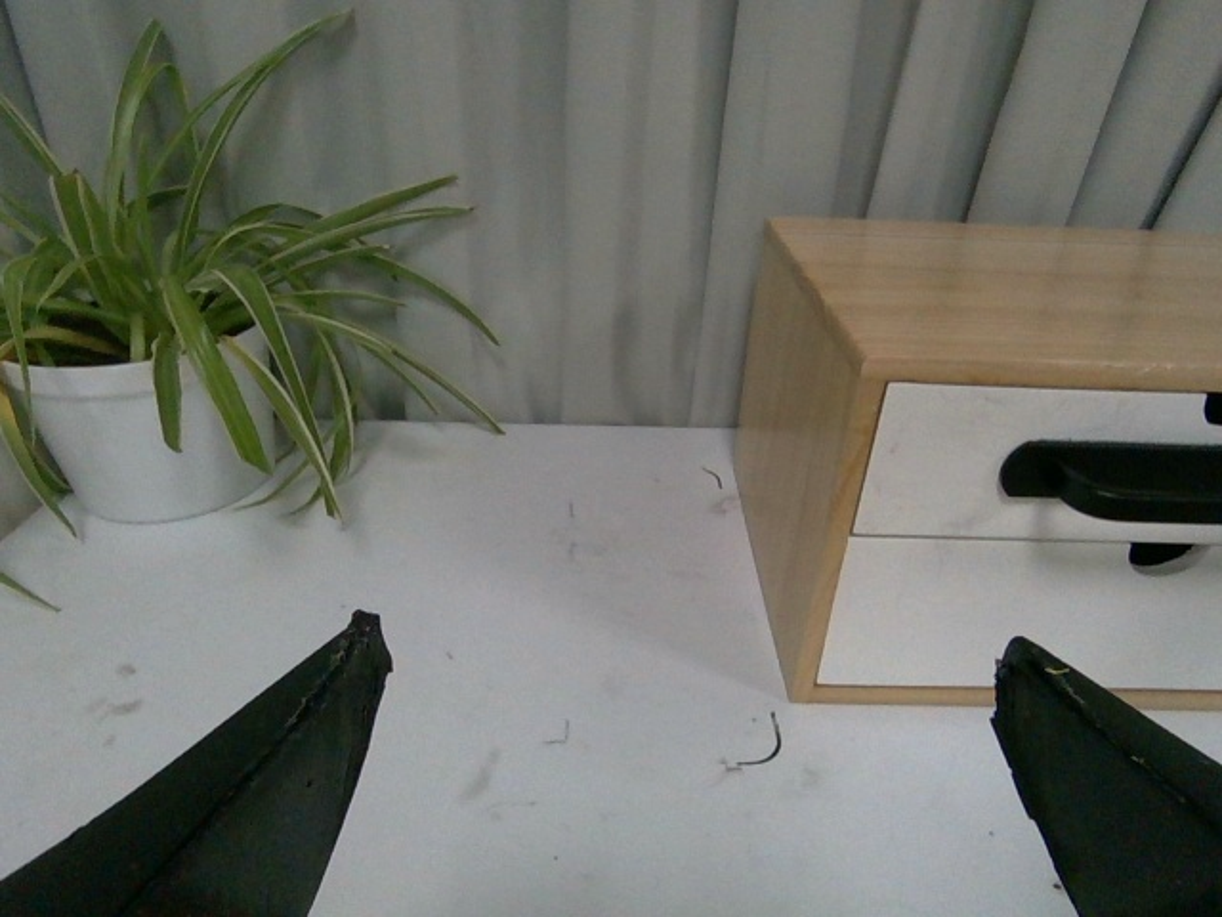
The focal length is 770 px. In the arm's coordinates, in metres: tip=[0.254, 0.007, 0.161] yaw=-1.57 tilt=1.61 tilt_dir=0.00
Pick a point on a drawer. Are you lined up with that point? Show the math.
Drawer: pixel (946, 461)
Going straight down, the gripper lands: below the image
Gap right in the image ≈ 0.145 m
Gap up in the image ≈ 0.223 m
Image right, in the arm's axes = (cos(yaw), sin(yaw)) = (cos(-1.57), sin(-1.57)) = (0.001, -1.000)
Image up, in the arm's axes = (-sin(yaw), cos(yaw)) = (1.000, 0.001)
Move = gap right × image right + gap up × image up = 0.145 × (0.001, -1.000) + 0.223 × (1.000, 0.001) = (0.223, -0.145) m
Target = tip + move = (0.254, 0.007) + (0.223, -0.145) = (0.477, -0.138) m
Length of the move = √(0.223² + (-0.145)²) = 0.266 m
Lined up (within 0.02 m)? 0.266 ≥ 0.02, so no
